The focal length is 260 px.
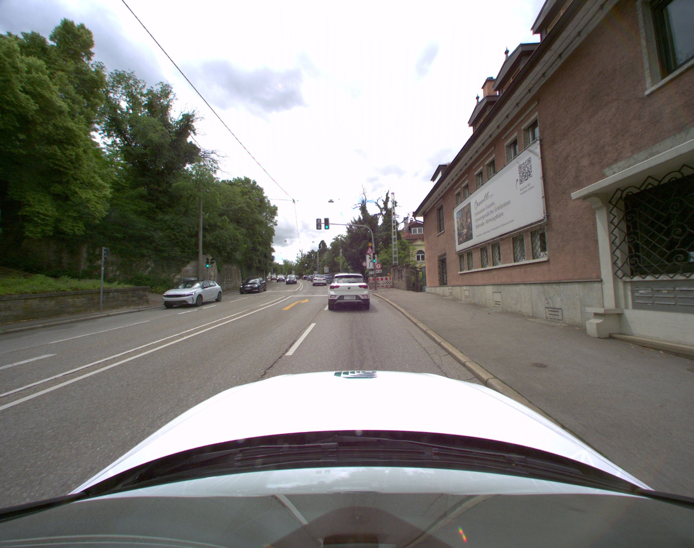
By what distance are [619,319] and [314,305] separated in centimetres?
1081

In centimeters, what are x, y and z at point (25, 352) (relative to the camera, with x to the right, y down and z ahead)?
(-508, 123, 404)

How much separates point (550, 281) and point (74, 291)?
59.5 ft

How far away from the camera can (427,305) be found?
1084cm

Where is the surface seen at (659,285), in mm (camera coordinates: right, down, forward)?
(5001, 204, 4219)

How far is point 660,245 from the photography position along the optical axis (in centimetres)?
504

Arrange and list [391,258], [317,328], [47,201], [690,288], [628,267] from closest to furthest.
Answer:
[690,288] → [628,267] → [317,328] → [47,201] → [391,258]

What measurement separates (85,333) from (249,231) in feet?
86.1

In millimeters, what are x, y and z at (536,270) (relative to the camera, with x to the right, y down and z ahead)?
(5028, -43, 7076)

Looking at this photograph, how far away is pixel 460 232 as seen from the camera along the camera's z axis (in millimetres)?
11931

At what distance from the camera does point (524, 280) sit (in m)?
7.58

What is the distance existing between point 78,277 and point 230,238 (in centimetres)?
1154

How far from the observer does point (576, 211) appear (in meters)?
5.69

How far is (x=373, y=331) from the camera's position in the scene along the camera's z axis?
711cm

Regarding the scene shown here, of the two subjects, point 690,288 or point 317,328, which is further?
point 317,328

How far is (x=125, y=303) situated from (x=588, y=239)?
18881mm

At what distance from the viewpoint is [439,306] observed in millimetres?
10586

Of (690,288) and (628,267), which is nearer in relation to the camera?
(690,288)

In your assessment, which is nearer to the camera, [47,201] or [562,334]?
[562,334]

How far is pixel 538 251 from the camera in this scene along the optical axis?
23.6 feet

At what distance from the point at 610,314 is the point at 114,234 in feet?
86.2

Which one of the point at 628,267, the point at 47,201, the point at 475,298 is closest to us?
the point at 628,267

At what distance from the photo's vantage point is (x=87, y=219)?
549 inches
